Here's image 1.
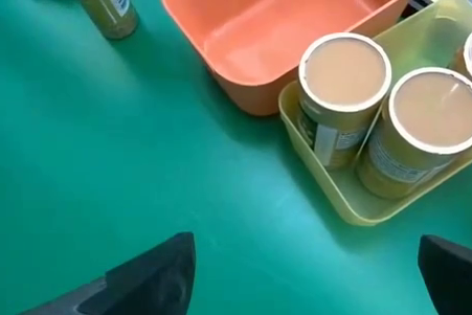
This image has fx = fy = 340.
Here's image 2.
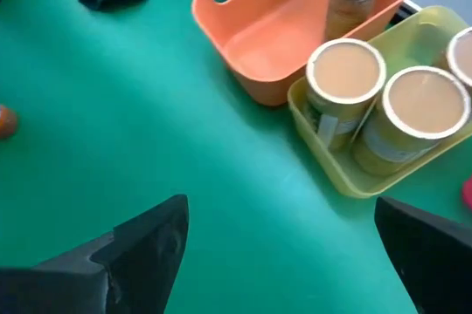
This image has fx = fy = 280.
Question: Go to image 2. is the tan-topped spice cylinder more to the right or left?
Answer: right

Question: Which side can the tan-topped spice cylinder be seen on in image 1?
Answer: right

